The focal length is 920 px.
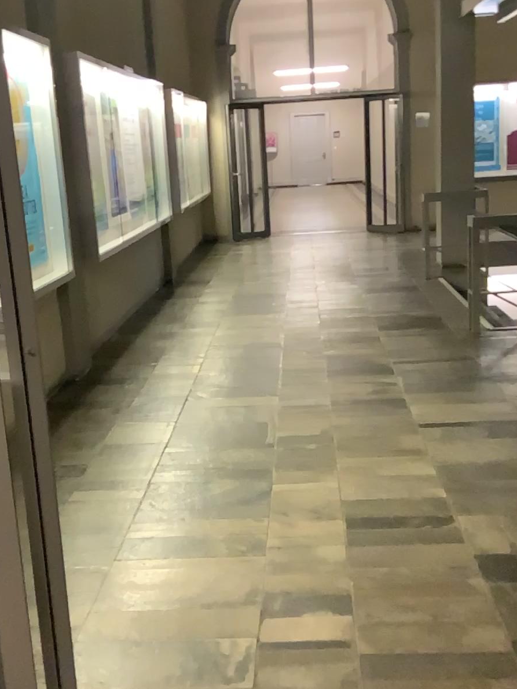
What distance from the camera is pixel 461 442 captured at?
4549mm

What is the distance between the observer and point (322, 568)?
3.30 metres

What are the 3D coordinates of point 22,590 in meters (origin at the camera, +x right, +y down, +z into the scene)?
(-0.50, 0.52, 1.95)

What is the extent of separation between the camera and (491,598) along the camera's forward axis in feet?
9.84

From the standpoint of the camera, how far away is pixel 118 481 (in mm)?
4273

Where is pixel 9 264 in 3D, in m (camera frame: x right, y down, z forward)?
(-0.51, -0.17, 1.89)

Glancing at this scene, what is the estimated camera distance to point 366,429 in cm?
481

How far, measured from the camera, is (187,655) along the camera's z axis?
9.11ft

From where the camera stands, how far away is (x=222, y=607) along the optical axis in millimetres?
3054

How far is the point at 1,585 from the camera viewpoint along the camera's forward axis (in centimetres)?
191

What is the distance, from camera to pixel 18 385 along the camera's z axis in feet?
6.36
